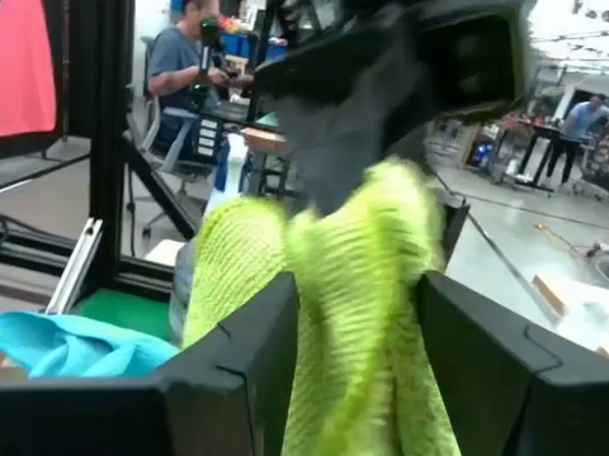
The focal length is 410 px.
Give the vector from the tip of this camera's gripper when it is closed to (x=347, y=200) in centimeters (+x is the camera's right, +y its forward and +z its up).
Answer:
(0.0, 1.6, 2.7)

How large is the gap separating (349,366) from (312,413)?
1.7cm

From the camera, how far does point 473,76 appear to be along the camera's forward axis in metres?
0.18

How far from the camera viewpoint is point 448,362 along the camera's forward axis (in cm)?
8.5

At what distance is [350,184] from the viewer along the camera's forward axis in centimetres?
12.9

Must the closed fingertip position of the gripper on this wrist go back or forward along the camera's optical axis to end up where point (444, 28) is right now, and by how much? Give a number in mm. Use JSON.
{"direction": "forward", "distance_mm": 60}

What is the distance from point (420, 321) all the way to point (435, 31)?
129mm

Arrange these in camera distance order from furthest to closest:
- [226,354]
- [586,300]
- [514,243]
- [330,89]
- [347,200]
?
[514,243]
[586,300]
[330,89]
[347,200]
[226,354]

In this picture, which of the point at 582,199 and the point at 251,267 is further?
the point at 582,199

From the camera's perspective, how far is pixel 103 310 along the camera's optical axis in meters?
0.57

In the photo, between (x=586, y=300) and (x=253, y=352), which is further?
(x=586, y=300)

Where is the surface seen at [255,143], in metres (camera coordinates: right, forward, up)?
(-0.219, 1.868, 0.382)

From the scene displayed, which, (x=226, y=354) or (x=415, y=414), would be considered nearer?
(x=226, y=354)

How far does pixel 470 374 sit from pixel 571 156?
207.28 inches

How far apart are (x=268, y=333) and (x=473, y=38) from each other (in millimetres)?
157

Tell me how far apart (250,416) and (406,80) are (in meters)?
0.14

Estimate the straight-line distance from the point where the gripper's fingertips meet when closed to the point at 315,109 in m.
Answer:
0.08

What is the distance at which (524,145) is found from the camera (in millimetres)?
4614

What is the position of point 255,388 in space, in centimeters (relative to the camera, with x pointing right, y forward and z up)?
(-0.8, 6.6, -2.6)

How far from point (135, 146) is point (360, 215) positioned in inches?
19.67

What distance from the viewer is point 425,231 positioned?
4.11 inches

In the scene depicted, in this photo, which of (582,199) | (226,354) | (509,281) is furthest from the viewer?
(582,199)

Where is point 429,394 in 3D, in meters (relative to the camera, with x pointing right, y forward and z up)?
(0.030, 0.099, -0.040)

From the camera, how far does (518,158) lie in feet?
15.36

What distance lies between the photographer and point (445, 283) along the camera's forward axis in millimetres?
94

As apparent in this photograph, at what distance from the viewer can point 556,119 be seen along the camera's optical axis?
14.418ft

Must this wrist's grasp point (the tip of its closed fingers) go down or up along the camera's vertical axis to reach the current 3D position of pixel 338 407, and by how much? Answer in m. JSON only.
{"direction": "down", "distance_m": 0.026}
